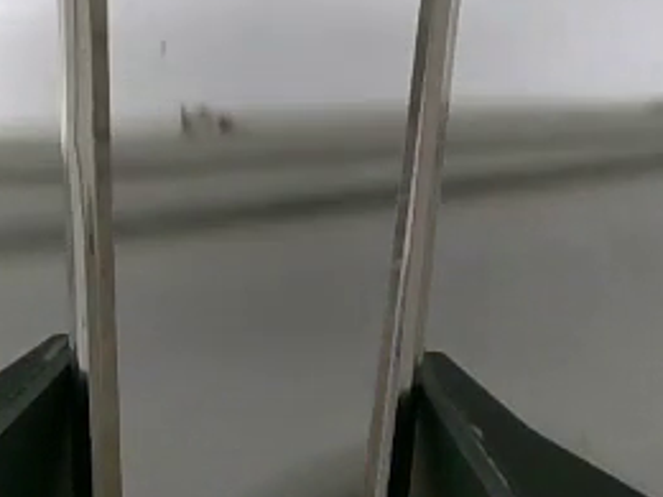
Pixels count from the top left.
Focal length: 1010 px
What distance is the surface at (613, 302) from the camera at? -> Around 334 mm.
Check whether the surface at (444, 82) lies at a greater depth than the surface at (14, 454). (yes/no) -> Yes.
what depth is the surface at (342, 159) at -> Around 304 mm.
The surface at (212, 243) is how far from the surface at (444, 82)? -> Around 88 mm.
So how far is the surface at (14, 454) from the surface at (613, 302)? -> Around 260 mm.
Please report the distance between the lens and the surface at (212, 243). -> Around 290 mm.
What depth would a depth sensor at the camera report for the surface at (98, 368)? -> Around 282 mm.
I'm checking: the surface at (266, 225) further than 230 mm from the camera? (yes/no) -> Yes.
